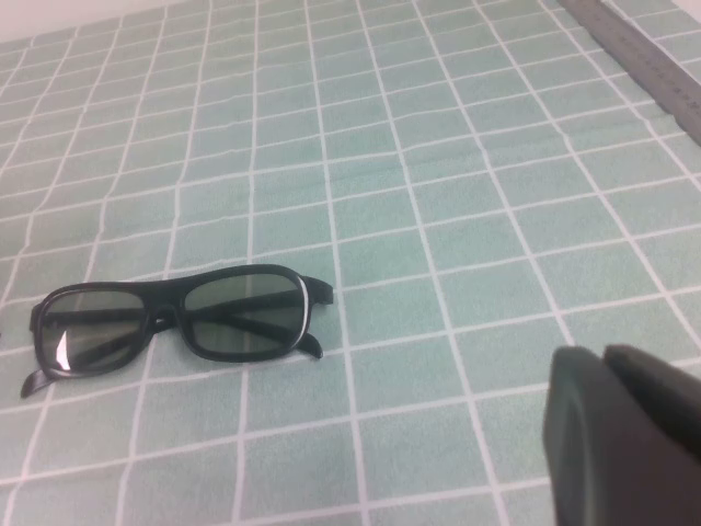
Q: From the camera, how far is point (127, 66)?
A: Looks like 64.4 centimeters.
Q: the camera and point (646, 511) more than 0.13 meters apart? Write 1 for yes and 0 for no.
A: 0
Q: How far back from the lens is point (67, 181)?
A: Roughly 49.4 centimeters.
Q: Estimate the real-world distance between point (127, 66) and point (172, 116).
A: It's about 14.4 centimeters.
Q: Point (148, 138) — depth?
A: 52.0 centimeters, roughly.
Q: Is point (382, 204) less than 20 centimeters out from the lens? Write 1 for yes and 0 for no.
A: 0
